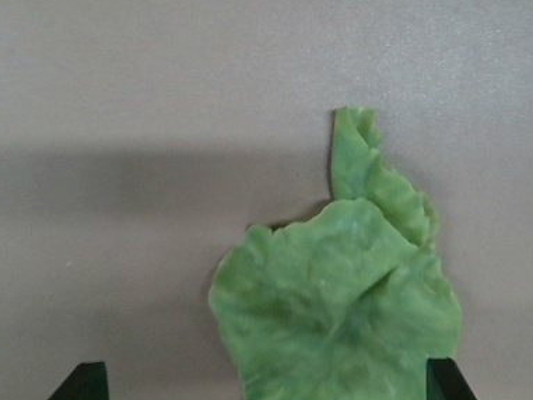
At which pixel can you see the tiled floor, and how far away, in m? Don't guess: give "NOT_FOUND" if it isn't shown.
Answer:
NOT_FOUND
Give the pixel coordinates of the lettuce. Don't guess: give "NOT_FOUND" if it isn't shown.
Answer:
(337, 320)
